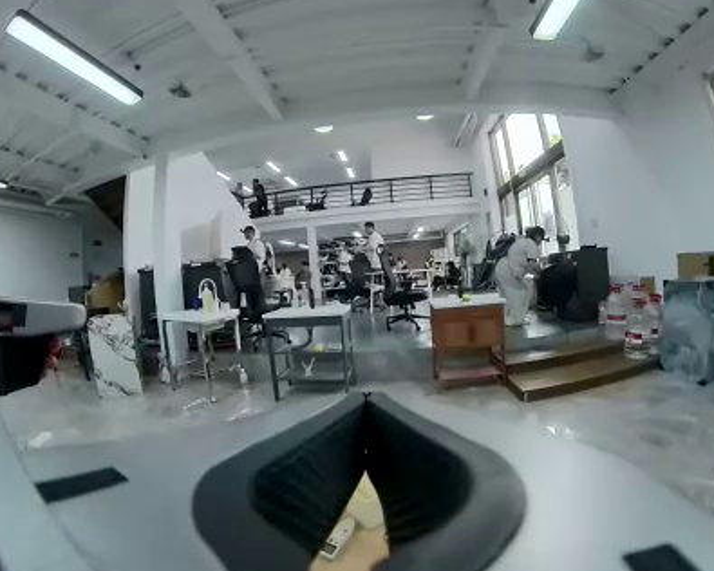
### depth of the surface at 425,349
2.62 meters.

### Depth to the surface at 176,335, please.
2.91 meters.

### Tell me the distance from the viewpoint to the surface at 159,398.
2.37 meters.

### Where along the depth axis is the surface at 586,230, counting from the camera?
3.19 meters.

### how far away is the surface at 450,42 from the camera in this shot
1.67 meters.

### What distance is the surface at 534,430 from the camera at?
1.47 meters.

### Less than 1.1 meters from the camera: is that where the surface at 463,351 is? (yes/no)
No.

